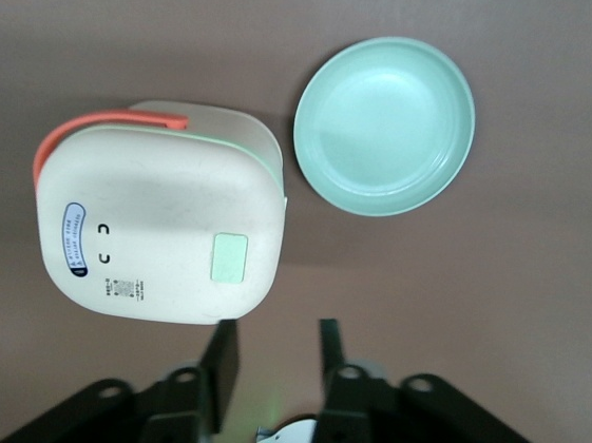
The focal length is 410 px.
- In terms of actual physical length, which is longer, the small pale green button or the pale green plate at pixel x=383, y=127?
= pale green plate
- Measured against the pale green plate at pixel x=383, y=127, does the small pale green button sit left or right in the frame?
= left
- Is the pale green plate at pixel x=383, y=127 closer to the camera than the small pale green button? Answer closer if so, farther if not.
= farther
- In this photo, which way must the pale green plate at pixel x=383, y=127 travel vertically to reach the small pale green button: up or down?
= down
